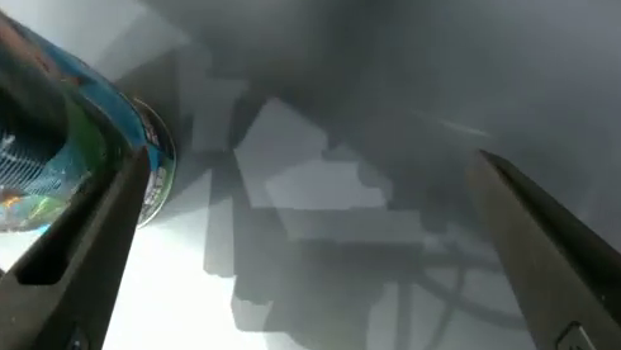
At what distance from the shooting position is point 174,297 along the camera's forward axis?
20.1 centimetres

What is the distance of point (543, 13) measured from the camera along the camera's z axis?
0.25 m

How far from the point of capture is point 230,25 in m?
0.23

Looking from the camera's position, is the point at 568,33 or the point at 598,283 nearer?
the point at 598,283

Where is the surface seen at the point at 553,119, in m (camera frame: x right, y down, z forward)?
(0.134, -0.031, 0.239)

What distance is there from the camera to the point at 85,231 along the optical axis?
0.288 feet

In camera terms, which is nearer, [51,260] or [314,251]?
[51,260]

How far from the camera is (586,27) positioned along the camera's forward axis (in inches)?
9.76

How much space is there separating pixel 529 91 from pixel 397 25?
0.270 ft

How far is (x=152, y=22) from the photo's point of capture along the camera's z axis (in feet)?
0.75

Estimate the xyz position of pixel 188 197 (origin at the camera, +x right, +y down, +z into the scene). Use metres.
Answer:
(-0.063, 0.011, 0.212)

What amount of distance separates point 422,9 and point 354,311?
0.17 m

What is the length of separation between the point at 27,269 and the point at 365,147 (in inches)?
6.89

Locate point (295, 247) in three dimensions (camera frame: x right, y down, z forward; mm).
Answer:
(-8, 37, 212)

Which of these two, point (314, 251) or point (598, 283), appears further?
point (314, 251)

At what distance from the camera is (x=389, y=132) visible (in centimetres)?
22.9

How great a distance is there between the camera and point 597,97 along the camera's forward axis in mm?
244

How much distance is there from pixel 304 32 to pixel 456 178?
11.6cm

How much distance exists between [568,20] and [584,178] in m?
0.09

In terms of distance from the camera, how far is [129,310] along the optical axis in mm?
197
